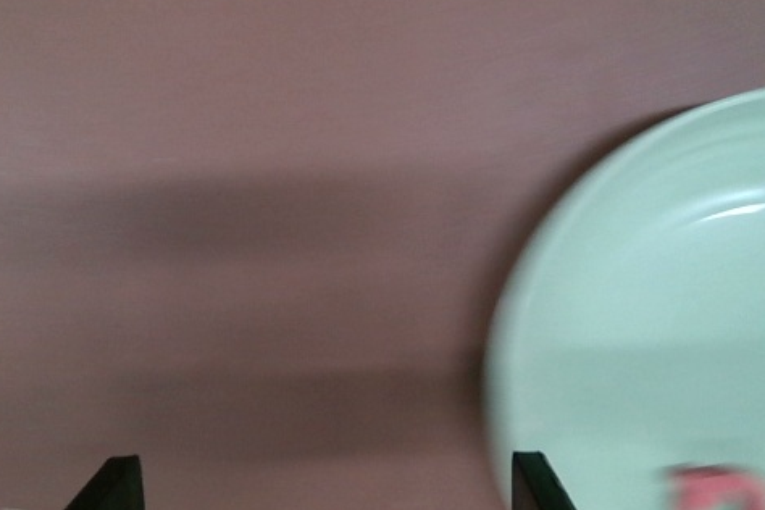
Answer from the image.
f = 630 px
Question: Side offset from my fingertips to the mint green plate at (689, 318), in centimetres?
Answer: Seen from the wrist camera, the mint green plate at (689, 318) is offset from the fingertips by 12.8 cm to the right.

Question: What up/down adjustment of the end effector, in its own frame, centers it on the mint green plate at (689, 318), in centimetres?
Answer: For the arm to point straight at the mint green plate at (689, 318), its up/down shift in the gripper's frame is 2.3 cm up.

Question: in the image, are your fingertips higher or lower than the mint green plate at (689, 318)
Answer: In the image, the fingertips appear lower than the mint green plate at (689, 318).

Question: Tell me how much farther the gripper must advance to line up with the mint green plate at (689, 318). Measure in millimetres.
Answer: Along where the gripper points, the separation between its tips and the mint green plate at (689, 318) is 63 mm.

